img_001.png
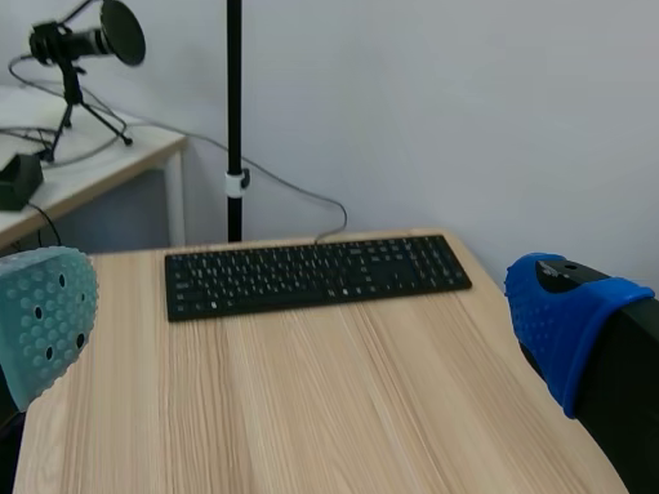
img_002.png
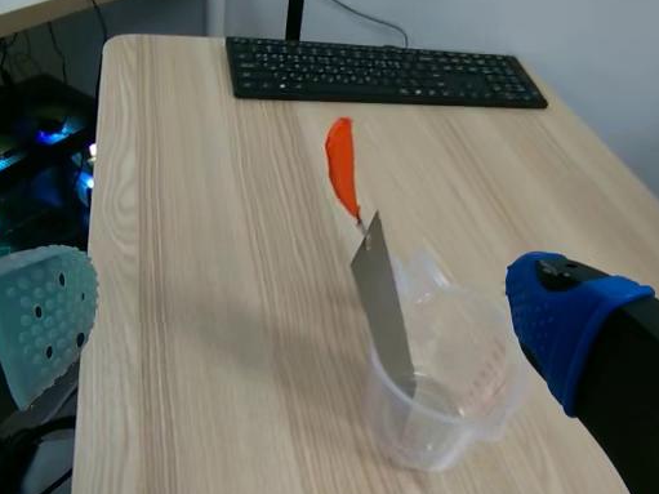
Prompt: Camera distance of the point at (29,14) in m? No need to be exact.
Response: 0.63

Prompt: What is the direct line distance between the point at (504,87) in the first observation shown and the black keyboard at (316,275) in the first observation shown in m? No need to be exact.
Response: 0.37

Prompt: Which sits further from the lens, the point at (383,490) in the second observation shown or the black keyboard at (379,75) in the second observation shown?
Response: black keyboard at (379,75) in the second observation shown

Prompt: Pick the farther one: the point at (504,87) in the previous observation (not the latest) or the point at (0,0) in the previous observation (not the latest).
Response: point at (0,0) in the previous observation (not the latest)

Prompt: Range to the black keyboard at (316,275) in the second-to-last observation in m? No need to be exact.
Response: 0.68

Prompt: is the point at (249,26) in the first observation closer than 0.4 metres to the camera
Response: no

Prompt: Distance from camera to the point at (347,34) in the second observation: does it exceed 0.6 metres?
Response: yes

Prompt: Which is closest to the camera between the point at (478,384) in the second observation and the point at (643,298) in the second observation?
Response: point at (643,298) in the second observation

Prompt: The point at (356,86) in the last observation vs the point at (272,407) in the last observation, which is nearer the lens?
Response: point at (272,407) in the last observation

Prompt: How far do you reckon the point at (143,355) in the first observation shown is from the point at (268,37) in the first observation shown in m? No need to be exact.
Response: 0.52

